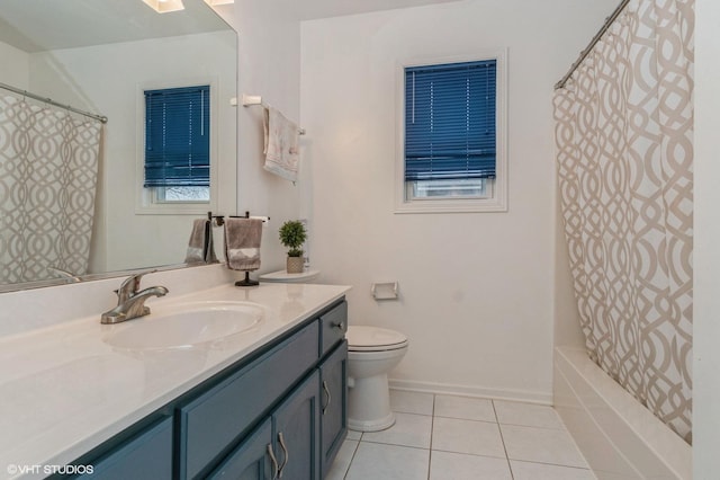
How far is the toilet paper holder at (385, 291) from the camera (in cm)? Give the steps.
Edge pixels: (371, 291), (399, 291)
True size ≈ 18.4 cm
Apparent size = 399 − 371 = 28 px
Focal length ≈ 350 px
Distance from the camera = focal length × true size ÷ apparent size = 350 × 18.4 ÷ 28 = 230.0 cm
